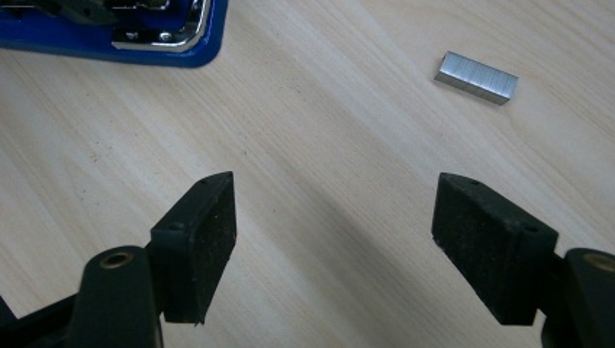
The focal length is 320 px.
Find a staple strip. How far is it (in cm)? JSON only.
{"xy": [477, 77], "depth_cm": 15.2}
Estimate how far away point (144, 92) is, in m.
0.17
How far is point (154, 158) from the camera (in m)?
0.16
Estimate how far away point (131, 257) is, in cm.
6.5
